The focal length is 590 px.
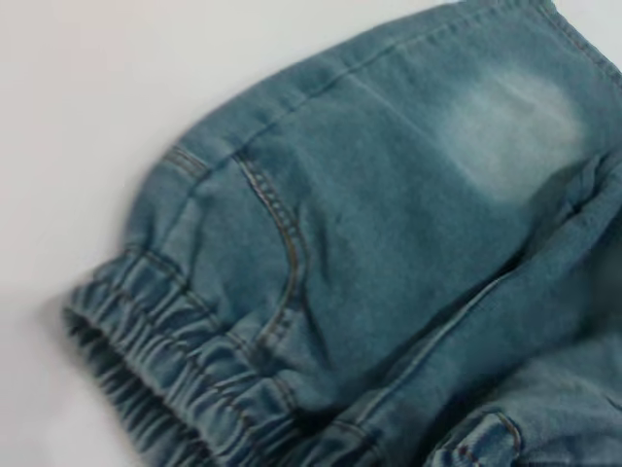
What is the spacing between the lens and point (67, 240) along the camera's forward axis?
26.8cm

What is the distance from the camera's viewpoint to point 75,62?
31.6cm

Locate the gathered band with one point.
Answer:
[186, 390]

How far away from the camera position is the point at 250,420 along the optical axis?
0.803 feet

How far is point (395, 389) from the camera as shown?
0.905ft

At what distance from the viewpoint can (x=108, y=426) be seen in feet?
0.78

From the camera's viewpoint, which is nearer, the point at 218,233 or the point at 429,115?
the point at 218,233

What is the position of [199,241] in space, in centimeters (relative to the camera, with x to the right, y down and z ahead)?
(-5.1, 0.3, 28.5)

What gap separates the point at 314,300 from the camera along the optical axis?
0.967 feet

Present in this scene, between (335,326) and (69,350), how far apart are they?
0.12 metres

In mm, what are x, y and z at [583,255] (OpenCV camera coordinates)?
(173, 12, 371)

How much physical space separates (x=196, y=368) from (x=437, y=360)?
120 mm

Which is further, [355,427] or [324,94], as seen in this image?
[324,94]

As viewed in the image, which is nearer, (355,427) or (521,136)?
(355,427)

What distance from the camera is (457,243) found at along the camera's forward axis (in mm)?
354

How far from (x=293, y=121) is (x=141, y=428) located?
0.630 feet

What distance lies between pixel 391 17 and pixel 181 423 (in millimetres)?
334

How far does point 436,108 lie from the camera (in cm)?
40.8
